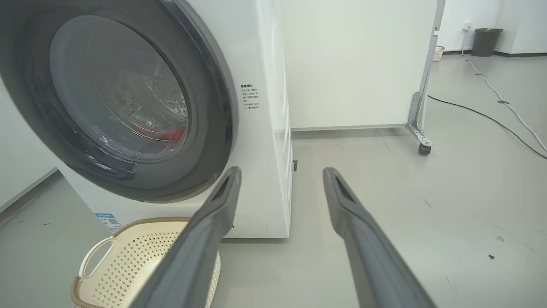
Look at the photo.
What is the depth separation between the point at (142, 112) and the point at (466, 196), the farther of the two, in inches?
=> Close to 6.9 inches.
depth check: the point at (419, 115) vs the point at (445, 187), which is farther
=> It's the point at (419, 115).
Check whether the point at (377, 62) lies at a greater depth than the point at (324, 272). (Y/N)
=> Y
Depth to the point at (338, 135), please. I need it in inches.
=> The point at (338, 135) sits about 40.5 inches away.
How distant is the point at (445, 187) from the point at (466, 196), in inches?
=> Roughly 2.3 inches.
